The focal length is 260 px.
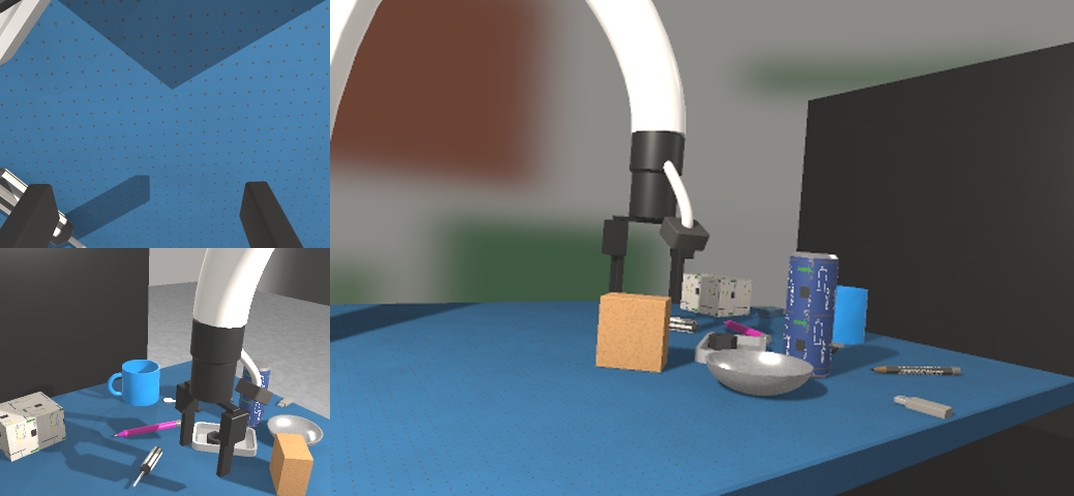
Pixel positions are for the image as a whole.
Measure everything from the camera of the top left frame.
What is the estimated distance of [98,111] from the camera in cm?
14.6

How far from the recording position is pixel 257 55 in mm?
133

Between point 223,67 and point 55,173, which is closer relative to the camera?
point 223,67

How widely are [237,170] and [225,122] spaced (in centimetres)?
3.8

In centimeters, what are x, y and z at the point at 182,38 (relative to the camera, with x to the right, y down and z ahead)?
(0.9, -4.2, 12.8)

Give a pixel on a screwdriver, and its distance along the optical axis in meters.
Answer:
[11, 194], 0.155 meters

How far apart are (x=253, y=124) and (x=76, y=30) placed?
108 millimetres

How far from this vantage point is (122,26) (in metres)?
0.125

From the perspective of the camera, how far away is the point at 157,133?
0.154 metres

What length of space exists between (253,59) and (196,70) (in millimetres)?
29

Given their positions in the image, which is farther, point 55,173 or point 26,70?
point 55,173

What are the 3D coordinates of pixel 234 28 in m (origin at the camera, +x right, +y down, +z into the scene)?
(0.034, -0.046, 0.126)

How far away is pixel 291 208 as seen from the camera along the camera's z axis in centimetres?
18.6

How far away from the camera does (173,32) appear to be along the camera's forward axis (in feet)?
0.415

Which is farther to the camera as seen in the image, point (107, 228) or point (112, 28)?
point (107, 228)

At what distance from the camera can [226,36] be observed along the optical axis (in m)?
0.128

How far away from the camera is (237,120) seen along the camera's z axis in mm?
151

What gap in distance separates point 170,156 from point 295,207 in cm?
10.1
